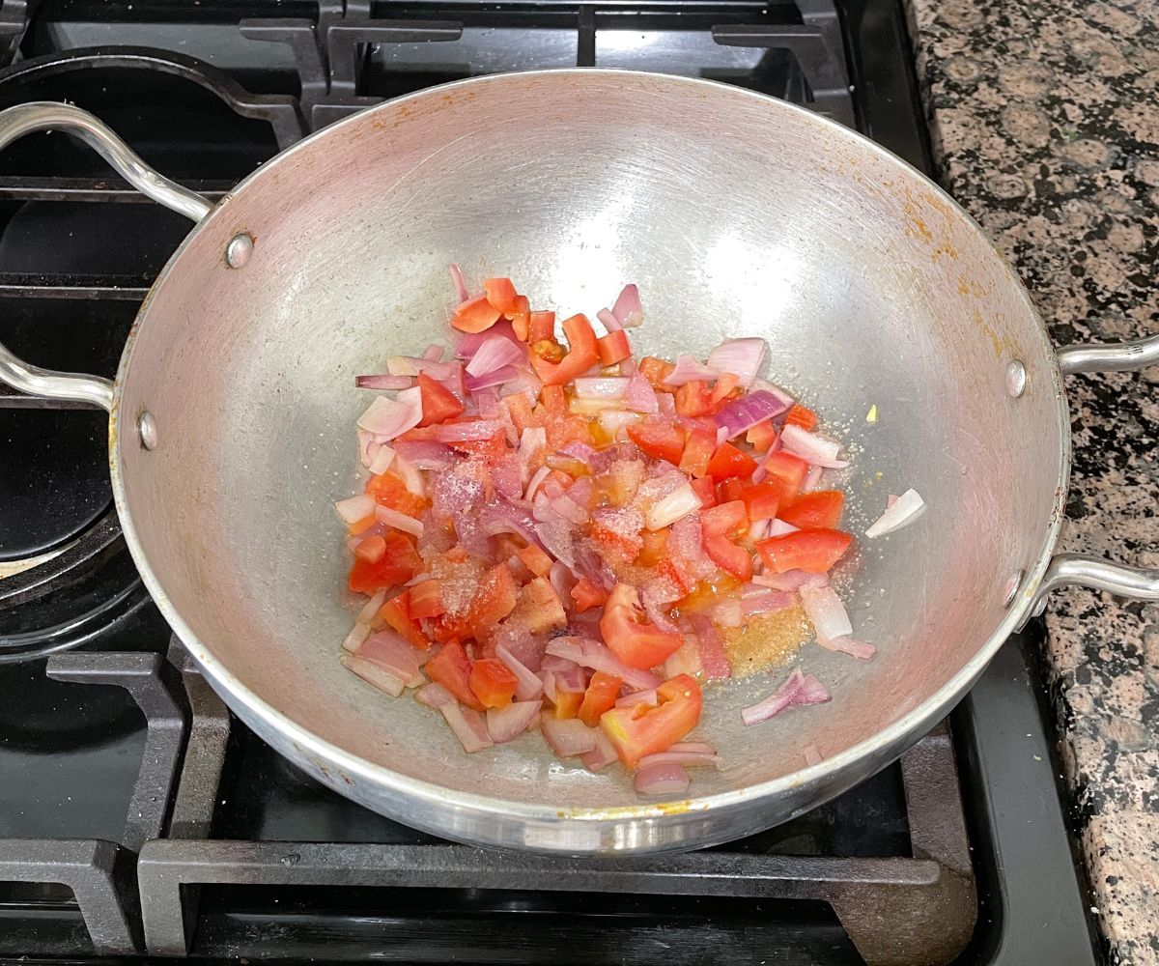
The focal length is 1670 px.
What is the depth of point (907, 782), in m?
0.492
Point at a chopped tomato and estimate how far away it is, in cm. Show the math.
Pixel: (805, 551)
Opposite edges: (761, 555), (852, 542)
Span in the image = √((852 − 761)² + (555 − 542)²) = 92 px
True span ≈ 3.0 cm
Depth = focal length × true span ÷ span in the image = 1670 × 3.0 ÷ 92 = 54.5 cm
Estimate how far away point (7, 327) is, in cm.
59.6
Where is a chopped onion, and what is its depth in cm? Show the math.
Pixel: (787, 697)
Opposite edges: (741, 719), (821, 683)
Span in the image = √((821 − 741)² + (719 − 683)²) = 88 px
True span ≈ 2.7 cm
Depth = focal length × true span ÷ span in the image = 1670 × 2.7 ÷ 88 = 51.2 cm
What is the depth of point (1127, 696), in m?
0.509
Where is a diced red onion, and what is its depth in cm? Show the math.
Pixel: (601, 661)
Opposite edges: (550, 640), (659, 686)
Span in the image = √((659 − 550)² + (686 − 640)²) = 118 px
True span ≈ 3.7 cm
Depth = focal length × true span ÷ span in the image = 1670 × 3.7 ÷ 118 = 52.4 cm
